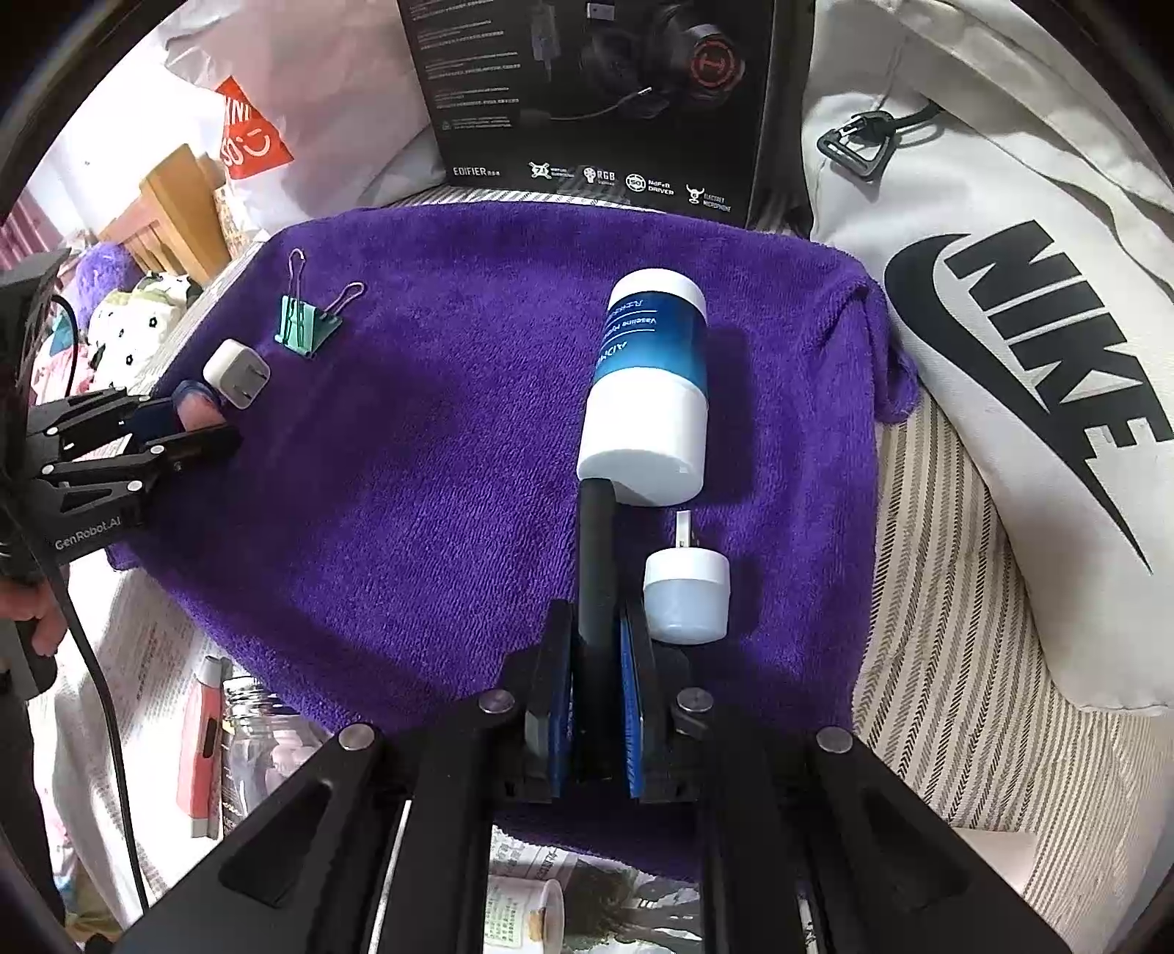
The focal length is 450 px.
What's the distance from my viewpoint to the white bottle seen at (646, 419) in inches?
4.5
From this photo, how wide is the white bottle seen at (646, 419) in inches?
1.3
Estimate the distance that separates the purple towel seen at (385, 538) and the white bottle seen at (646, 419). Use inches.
3.8
